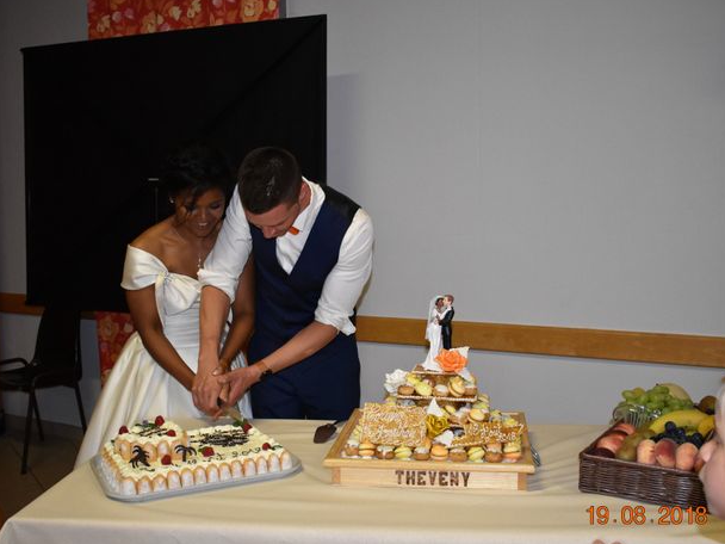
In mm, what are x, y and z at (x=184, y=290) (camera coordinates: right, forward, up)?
(-675, 2743, -70)

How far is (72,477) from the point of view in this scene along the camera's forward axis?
1801 mm

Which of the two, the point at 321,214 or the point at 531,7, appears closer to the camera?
the point at 321,214

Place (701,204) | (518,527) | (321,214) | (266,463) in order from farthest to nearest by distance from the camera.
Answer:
(701,204) → (321,214) → (266,463) → (518,527)

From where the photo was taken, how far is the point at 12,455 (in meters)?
4.56

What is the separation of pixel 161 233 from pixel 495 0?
6.27 ft

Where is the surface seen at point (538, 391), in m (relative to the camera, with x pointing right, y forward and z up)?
(0.87, 3.57, -0.59)

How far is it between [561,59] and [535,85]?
0.16 meters

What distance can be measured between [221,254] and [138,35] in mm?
2002

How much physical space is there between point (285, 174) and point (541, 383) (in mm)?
1946

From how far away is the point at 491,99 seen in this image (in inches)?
137

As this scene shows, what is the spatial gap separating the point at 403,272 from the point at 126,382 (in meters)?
1.57

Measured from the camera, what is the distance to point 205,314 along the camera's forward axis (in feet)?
8.30

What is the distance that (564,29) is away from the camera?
3315 mm

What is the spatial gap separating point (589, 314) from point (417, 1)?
1732 mm

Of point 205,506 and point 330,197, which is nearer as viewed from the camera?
point 205,506

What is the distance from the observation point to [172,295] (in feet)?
8.96

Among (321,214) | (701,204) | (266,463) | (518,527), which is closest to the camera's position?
(518,527)

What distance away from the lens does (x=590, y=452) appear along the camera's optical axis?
5.58ft

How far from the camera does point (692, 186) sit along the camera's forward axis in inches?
125

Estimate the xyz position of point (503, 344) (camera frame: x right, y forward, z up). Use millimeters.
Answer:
(696, 3576, -355)

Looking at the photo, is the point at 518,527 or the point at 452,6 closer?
the point at 518,527

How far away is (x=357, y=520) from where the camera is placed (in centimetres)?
155
